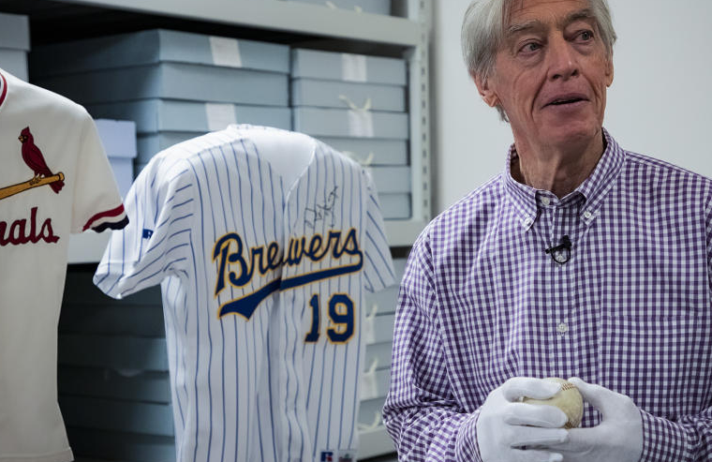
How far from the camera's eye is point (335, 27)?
7.89 ft

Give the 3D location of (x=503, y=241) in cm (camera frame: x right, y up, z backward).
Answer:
(20, -1, -134)

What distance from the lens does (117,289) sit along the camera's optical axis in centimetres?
165

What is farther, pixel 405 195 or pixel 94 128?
pixel 405 195

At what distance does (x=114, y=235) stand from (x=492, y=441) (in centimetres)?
82

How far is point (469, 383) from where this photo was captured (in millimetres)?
1353

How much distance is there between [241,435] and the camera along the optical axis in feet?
5.68

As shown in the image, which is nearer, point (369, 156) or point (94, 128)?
point (94, 128)

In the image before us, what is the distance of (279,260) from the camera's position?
5.92ft

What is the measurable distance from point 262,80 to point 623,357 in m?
1.30

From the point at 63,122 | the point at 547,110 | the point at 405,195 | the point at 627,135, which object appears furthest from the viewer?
the point at 405,195

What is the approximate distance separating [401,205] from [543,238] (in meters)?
1.36

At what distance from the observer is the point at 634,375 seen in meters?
1.23

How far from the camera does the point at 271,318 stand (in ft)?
5.95

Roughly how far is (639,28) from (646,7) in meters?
0.05

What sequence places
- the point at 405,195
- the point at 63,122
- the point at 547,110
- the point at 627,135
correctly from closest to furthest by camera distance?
the point at 547,110 → the point at 63,122 → the point at 627,135 → the point at 405,195

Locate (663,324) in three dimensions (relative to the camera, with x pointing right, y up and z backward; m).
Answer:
(0.39, -0.12, -1.23)

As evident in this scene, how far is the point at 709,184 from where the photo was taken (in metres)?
1.27

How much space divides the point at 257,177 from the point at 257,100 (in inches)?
21.8

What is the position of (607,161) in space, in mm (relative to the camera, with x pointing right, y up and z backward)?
(336, 93, -1300)

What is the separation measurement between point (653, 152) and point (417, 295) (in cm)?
104

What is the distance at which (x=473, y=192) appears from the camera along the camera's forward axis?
4.77ft
